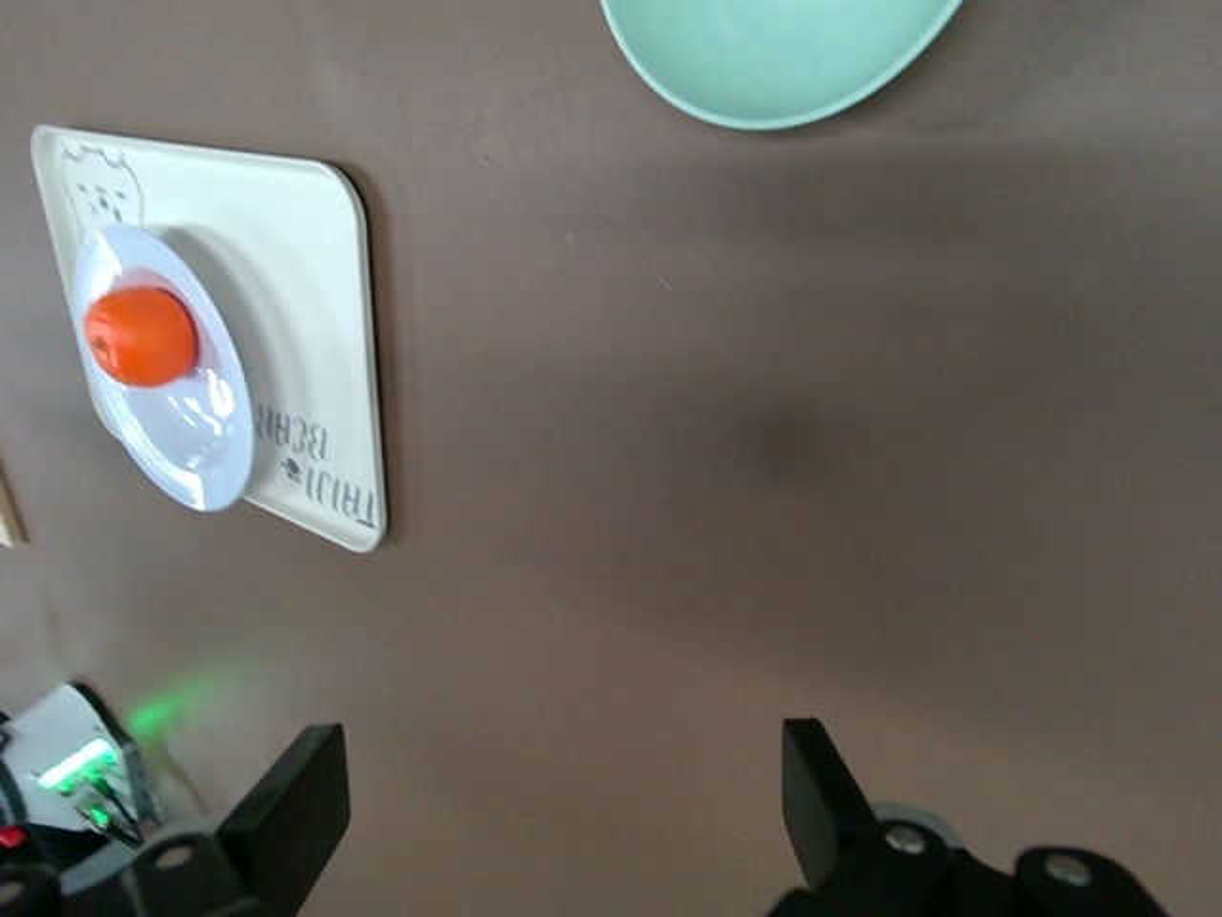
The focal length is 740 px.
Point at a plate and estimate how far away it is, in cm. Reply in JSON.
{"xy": [188, 428], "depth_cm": 60.2}
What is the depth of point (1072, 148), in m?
0.252
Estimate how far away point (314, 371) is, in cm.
51.3
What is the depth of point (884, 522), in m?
0.331
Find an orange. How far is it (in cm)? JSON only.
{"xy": [142, 339], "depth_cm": 53.3}
